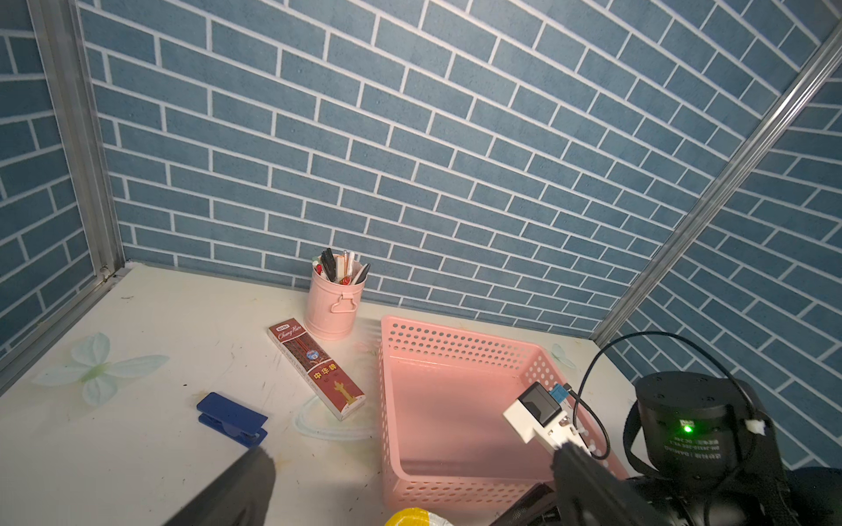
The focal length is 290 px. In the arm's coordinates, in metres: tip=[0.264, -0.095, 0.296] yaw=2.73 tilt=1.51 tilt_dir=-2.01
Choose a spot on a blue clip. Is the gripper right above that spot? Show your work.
Blue clip: at (226, 417)
Spot straight below the gripper: below the image
Gap right in the image: about -0.132 m
Gap up in the image: about 0.164 m
Image right, in the arm's axes = (cos(yaw), sin(yaw)) = (cos(2.73), sin(2.73)) = (-0.916, 0.400)
Image up, in the arm's axes = (-sin(yaw), cos(yaw)) = (-0.400, -0.916)
Move = gap right * image right + gap up * image up = -0.132 * (-0.916, 0.400) + 0.164 * (-0.400, -0.916) = (0.055, -0.203) m
Target = tip + move = (0.264, -0.095) + (0.055, -0.203) = (0.319, -0.298) m
Length of the move = sqrt(0.055^2 + (-0.203)^2) = 0.210 m
Lined up (within 0.02 m)? 0.210 >= 0.02, so no
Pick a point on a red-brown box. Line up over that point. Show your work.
Red-brown box: at (343, 397)
Spot straight below the gripper: below the image
Gap right in the image: about -0.004 m
Gap up in the image: about 0.232 m
Image right, in the arm's axes = (cos(yaw), sin(yaw)) = (cos(2.73), sin(2.73)) = (-0.916, 0.400)
Image up, in the arm's axes = (-sin(yaw), cos(yaw)) = (-0.400, -0.916)
Move = gap right * image right + gap up * image up = -0.004 * (-0.916, 0.400) + 0.232 * (-0.400, -0.916) = (-0.089, -0.214) m
Target = tip + move = (0.264, -0.095) + (-0.089, -0.214) = (0.175, -0.309) m
Length of the move = sqrt((-0.089)^2 + (-0.214)^2) = 0.232 m
Lined up to begin with (within 0.02 m)? 0.232 >= 0.02, so no
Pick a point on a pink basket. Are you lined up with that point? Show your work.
Pink basket: at (457, 459)
Spot straight below the gripper: below the image
Gap right in the image: about 0.174 m
Gap up in the image: about 0.185 m
Image right, in the arm's axes = (cos(yaw), sin(yaw)) = (cos(2.73), sin(2.73)) = (-0.916, 0.400)
Image up, in the arm's axes = (-sin(yaw), cos(yaw)) = (-0.400, -0.916)
Move = gap right * image right + gap up * image up = 0.174 * (-0.916, 0.400) + 0.185 * (-0.400, -0.916) = (-0.233, -0.100) m
Target = tip + move = (0.264, -0.095) + (-0.233, -0.100) = (0.031, -0.195) m
Length of the move = sqrt((-0.233)^2 + (-0.100)^2) = 0.254 m
Lined up (within 0.02 m)? 0.254 >= 0.02, so no
